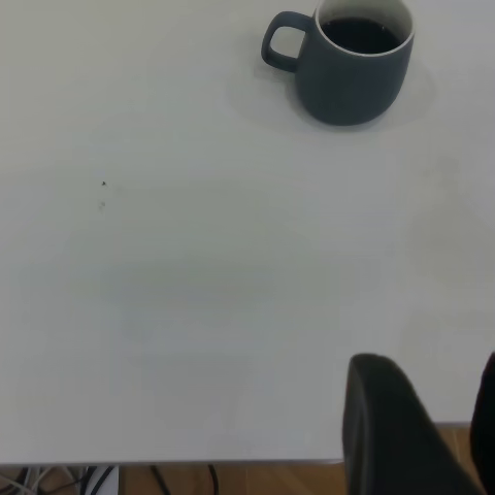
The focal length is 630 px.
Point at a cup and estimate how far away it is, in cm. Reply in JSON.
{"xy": [349, 67], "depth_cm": 50.9}
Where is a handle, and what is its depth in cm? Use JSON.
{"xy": [285, 20], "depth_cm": 54.2}
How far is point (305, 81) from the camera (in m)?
0.560
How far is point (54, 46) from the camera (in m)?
0.619
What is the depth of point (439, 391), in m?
0.461
